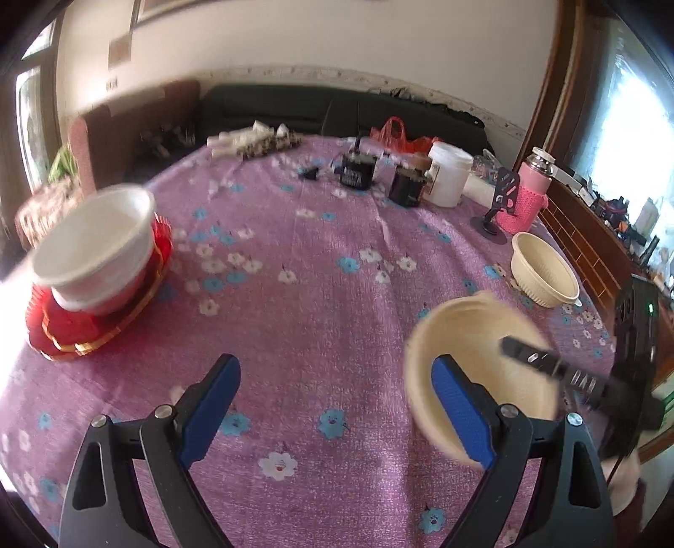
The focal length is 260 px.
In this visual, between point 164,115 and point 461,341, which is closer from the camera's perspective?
point 461,341

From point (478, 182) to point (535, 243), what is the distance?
0.840ft

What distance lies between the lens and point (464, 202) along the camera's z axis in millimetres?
478

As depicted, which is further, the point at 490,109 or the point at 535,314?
the point at 490,109

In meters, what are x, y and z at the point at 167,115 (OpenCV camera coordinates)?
(-0.985, -0.979, 1.024)

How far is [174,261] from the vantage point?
252 millimetres

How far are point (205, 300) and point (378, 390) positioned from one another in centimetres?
17.7

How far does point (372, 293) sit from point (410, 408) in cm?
12.3

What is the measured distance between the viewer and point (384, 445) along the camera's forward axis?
0.162m

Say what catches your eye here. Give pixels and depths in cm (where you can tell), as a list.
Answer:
- purple flowered tablecloth (316,294): 25.4 cm
- white bowl (97,248)
- red basket (101,325)

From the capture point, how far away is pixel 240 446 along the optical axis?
0.479ft

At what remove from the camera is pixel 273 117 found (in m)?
1.224

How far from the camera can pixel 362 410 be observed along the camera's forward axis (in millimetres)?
181

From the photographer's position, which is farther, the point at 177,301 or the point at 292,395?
the point at 177,301

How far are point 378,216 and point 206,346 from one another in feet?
0.926

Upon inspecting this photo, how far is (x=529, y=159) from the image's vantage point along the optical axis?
0.343 meters

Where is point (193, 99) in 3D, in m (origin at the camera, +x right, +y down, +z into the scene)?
(-0.960, -1.236, 1.202)

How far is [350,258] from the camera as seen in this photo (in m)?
0.296
